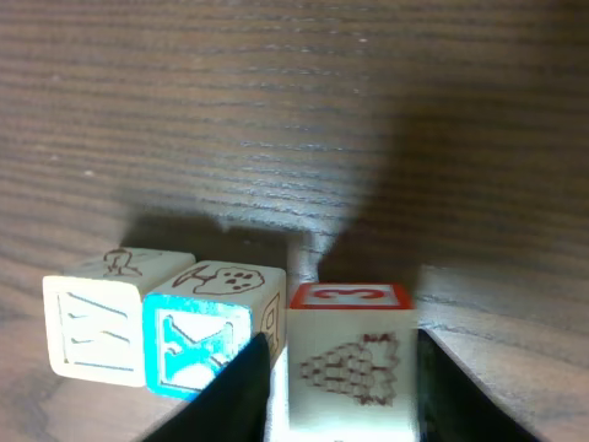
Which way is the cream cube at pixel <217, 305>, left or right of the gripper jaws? Left
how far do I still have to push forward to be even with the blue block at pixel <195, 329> 0.9cm
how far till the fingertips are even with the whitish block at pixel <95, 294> 1.6cm
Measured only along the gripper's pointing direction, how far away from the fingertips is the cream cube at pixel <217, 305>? 1.0cm
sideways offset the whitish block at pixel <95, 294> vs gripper Left by 6.4cm
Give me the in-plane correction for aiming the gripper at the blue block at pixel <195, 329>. Left by 3.6cm, up by 0.3cm
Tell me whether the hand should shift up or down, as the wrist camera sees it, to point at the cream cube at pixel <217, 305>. Up
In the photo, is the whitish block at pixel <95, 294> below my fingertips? No
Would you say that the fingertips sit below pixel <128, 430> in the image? No
